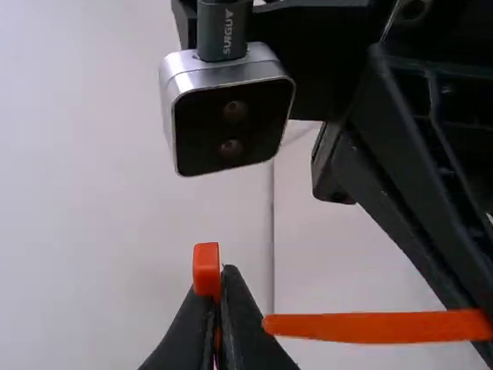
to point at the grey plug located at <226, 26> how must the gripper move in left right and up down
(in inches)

0.1 inches to the right; 2.5 inches up

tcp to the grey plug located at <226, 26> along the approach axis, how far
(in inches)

approx. 1.6 inches

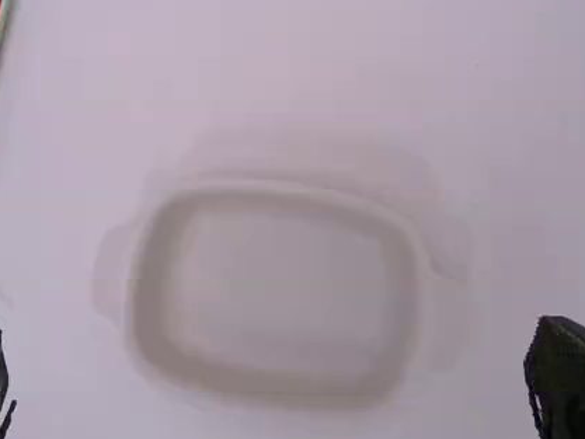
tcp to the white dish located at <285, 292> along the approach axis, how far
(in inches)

approx. 9.2 inches

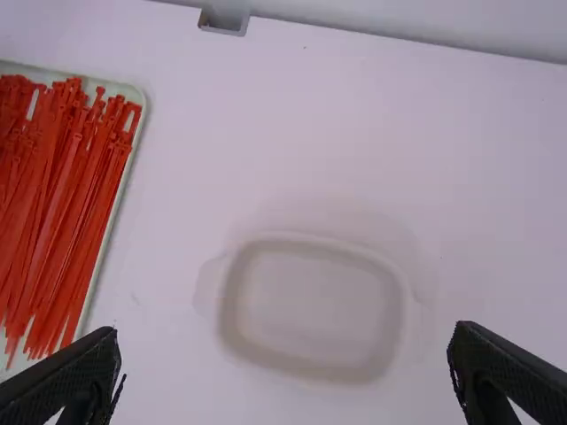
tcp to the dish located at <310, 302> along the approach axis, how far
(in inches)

approx. 9.2 inches

